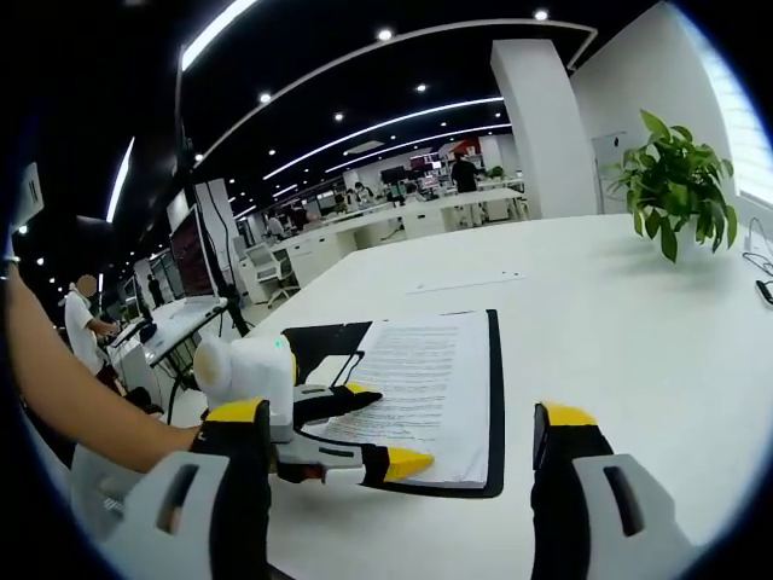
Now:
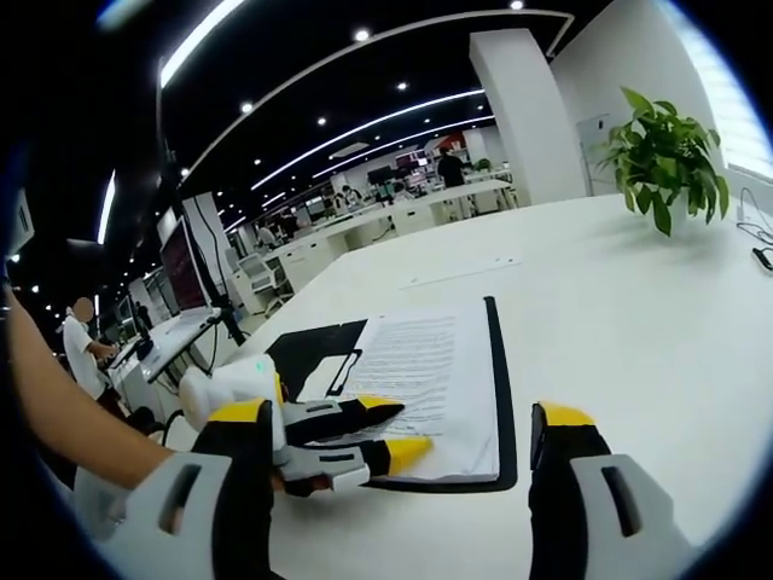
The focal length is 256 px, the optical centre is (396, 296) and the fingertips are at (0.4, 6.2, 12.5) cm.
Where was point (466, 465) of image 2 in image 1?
[458, 472]
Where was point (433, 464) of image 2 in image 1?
[427, 468]
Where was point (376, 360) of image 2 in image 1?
[377, 363]
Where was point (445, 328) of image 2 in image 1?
[446, 337]
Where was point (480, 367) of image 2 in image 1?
[477, 378]
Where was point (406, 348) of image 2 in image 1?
[407, 354]
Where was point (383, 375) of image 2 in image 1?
[383, 378]
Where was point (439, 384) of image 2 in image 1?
[436, 392]
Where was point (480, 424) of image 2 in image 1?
[473, 433]
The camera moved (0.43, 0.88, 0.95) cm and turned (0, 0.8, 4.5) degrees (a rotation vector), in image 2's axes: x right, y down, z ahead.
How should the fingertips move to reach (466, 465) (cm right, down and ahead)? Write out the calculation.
In image 1: (458, 472)
Lens distortion: too large to triangulate
Estimated depth ≈ 16.8 cm
Right of the camera ≈ 5.6 cm
Down from the camera ≈ 13.7 cm
From the fingertips = (right, down, depth) - fingertips = (5.6, 13.7, 16.8) - (0.4, 6.2, 12.5) = (5.2, 7.5, 4.3) cm
Is that point where the fingertips would close? no
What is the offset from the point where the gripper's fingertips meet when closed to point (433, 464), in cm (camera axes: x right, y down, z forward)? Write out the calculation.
In image 1: (427, 468)
Lens distortion: too large to triangulate
Estimated depth ≈ 18.0 cm
Right of the camera ≈ 3.1 cm
Down from the camera ≈ 14.1 cm
From the fingertips = (right, down, depth) - fingertips = (3.1, 14.1, 18.0) - (0.4, 6.2, 12.5) = (2.7, 7.9, 5.5) cm
Is that point where the fingertips would close? no
